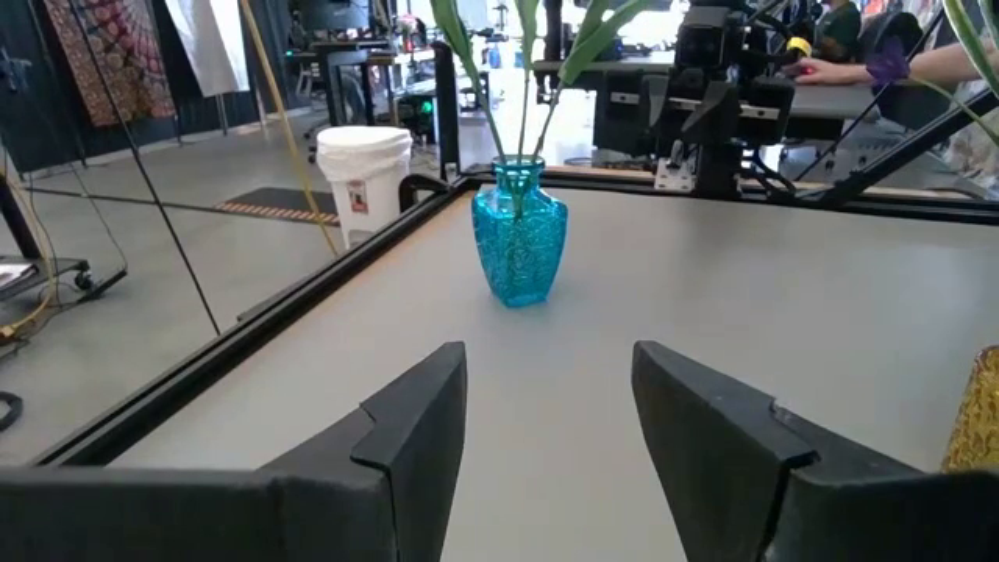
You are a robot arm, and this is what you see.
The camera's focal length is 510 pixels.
Question: how far do the fingers have to go forward to get to the blue vase at (520, 231)
Answer: 32.1 centimetres

